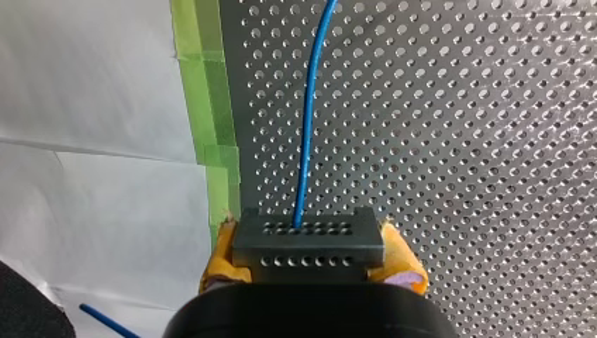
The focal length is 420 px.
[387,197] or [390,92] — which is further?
[387,197]

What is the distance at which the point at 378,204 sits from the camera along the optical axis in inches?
18.81

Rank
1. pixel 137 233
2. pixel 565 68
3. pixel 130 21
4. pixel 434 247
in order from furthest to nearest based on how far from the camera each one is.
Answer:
pixel 137 233
pixel 434 247
pixel 130 21
pixel 565 68

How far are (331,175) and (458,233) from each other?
15.6cm

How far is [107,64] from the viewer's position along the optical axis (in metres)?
0.457

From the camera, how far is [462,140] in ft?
1.409

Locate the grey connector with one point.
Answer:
(307, 234)

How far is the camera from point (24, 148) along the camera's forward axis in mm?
531

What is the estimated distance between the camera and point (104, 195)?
54.2 cm

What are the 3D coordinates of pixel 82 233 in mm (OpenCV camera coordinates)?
(-300, 72, 585)

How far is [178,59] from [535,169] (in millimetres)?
385

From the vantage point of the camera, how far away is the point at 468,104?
0.415 metres

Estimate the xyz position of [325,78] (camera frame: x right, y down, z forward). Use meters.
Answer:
(0.026, -0.102, 0.423)

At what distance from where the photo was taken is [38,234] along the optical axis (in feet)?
1.975

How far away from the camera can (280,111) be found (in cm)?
45.0

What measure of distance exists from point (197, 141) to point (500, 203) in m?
0.337

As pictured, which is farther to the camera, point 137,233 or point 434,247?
point 137,233

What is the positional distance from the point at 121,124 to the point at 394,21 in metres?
0.318

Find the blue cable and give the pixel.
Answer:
(307, 134)
